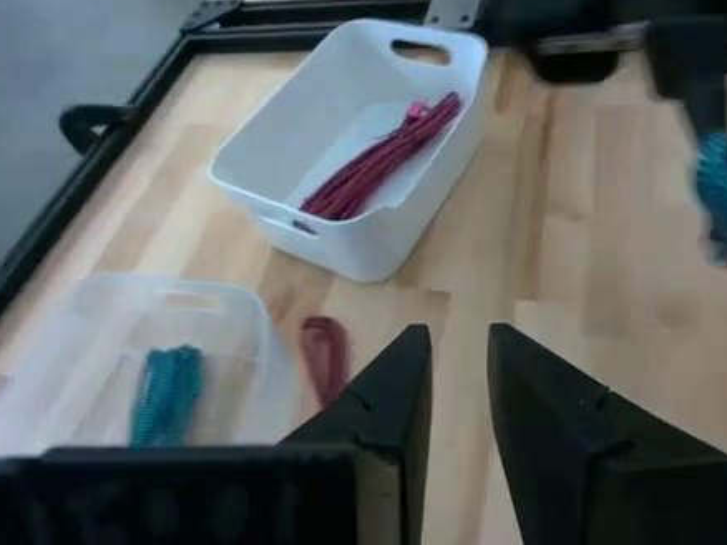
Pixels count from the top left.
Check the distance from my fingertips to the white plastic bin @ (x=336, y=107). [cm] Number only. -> 39.3
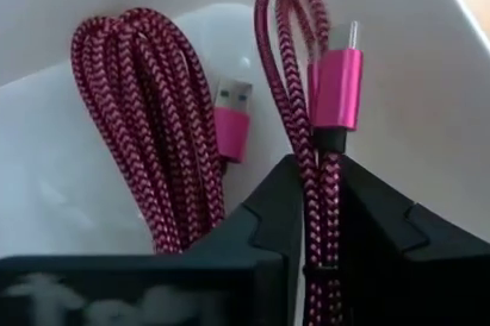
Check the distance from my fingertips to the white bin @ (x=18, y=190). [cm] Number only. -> 10.0
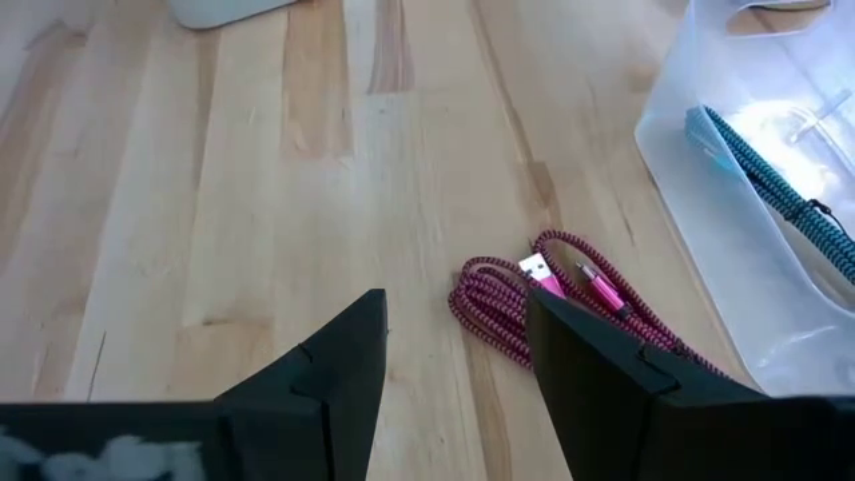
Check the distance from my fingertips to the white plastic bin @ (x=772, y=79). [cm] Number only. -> 31.8
